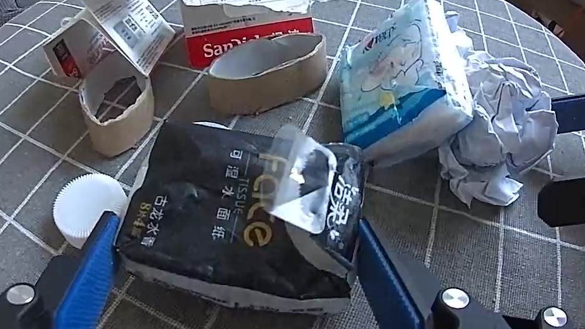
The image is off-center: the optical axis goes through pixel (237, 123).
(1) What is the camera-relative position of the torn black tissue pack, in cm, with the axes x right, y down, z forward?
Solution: [0.1, 2.8, 10.7]
